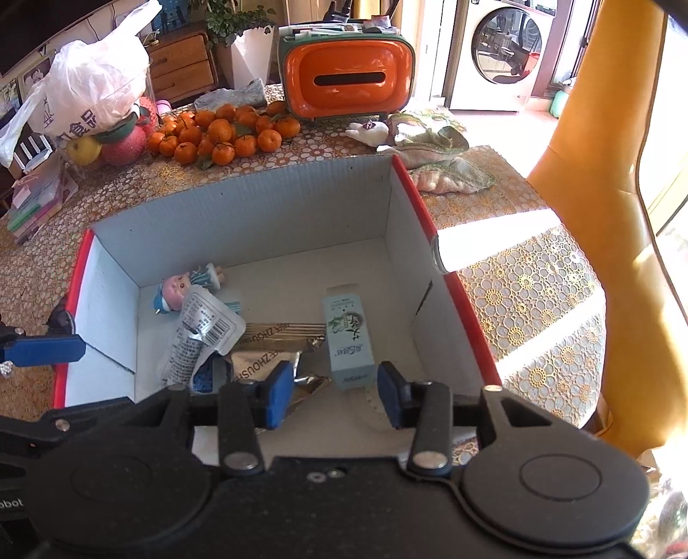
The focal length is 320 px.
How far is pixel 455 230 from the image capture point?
339 mm

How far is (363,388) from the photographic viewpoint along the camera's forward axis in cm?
25.4

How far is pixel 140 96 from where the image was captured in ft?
1.27

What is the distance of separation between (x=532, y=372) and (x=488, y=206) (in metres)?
0.21

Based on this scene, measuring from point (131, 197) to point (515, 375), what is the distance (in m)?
0.54

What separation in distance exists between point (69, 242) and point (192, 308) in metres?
0.32

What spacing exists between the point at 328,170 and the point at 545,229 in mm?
290

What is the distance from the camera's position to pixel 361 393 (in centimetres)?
25.2

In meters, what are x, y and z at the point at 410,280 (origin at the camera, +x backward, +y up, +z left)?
(-0.265, 0.011, -0.061)

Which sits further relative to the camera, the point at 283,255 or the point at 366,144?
the point at 366,144

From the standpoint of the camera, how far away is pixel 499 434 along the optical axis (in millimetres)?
61

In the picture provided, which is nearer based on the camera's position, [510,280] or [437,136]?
[510,280]

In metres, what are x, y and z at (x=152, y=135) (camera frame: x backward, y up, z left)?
(-0.423, 0.264, 0.309)

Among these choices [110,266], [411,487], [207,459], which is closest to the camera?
[411,487]

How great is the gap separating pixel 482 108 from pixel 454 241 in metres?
1.61

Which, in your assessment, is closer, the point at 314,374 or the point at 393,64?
the point at 314,374

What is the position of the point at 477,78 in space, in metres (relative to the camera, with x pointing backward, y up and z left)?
(-1.245, 1.096, -0.719)

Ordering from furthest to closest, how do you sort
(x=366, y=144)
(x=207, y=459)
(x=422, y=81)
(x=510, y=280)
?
(x=422, y=81) > (x=366, y=144) > (x=510, y=280) > (x=207, y=459)

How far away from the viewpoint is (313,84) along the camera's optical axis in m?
0.38

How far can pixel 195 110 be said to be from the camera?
506mm

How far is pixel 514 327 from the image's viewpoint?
0.916 feet

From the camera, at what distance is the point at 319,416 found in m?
0.24

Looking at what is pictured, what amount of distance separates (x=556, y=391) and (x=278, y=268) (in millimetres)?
302
